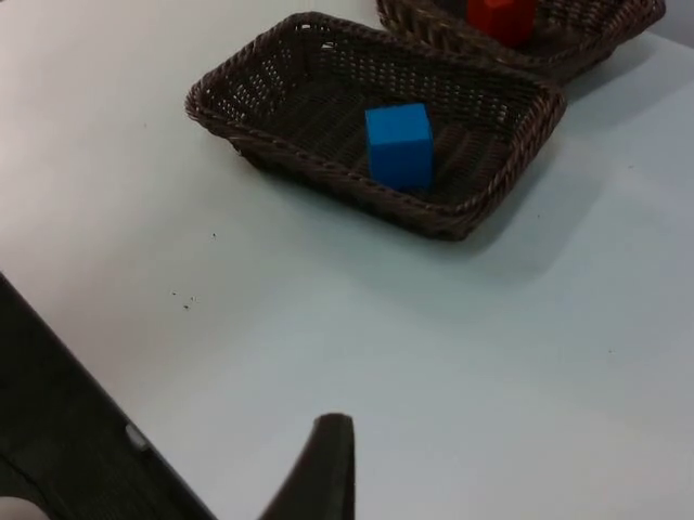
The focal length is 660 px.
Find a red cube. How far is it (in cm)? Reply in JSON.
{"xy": [506, 21], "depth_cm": 66.2}
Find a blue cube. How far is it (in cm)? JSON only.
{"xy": [398, 130], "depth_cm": 53.4}
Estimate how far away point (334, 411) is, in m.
0.441
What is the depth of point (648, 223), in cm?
54.0
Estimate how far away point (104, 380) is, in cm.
46.6
